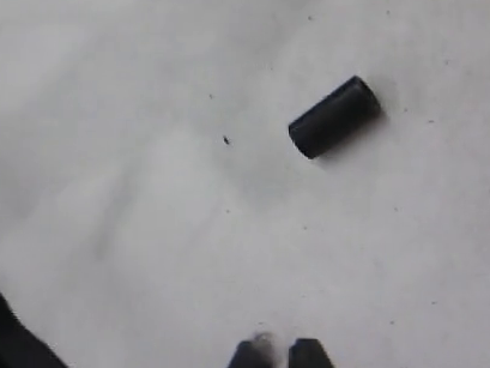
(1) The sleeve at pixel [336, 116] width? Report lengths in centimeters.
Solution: 1.7 cm
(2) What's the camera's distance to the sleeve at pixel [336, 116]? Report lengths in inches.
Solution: 8.3 in
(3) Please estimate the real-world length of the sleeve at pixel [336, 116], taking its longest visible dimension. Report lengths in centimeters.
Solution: 3.4 cm
